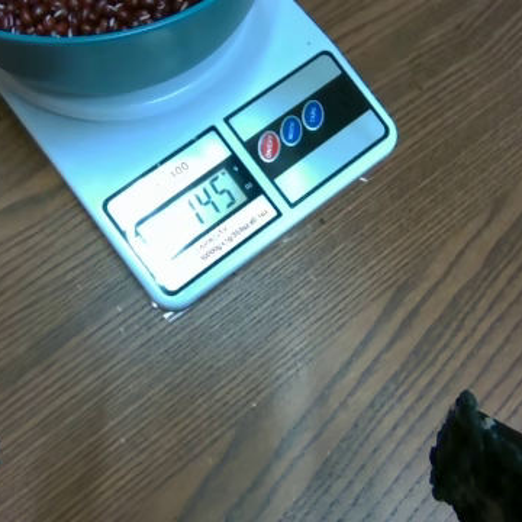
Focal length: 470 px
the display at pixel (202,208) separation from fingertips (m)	0.144
